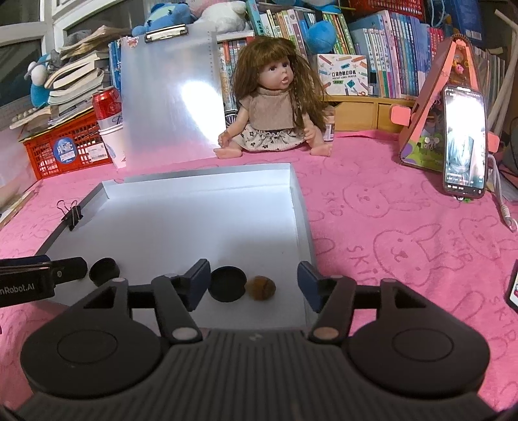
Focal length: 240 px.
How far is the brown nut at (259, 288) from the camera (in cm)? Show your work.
True size ~ 2.1 cm
Endpoints: (250, 297), (271, 279)
Apparent size = sqrt((271 - 250)**2 + (297 - 279)**2) = 28 px
Distance from the camera = focal length * true size / apparent size = 240 * 2.1 / 28 = 18.0 cm
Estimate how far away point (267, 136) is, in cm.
45.8
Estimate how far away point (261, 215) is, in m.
0.272
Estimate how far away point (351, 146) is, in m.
0.447
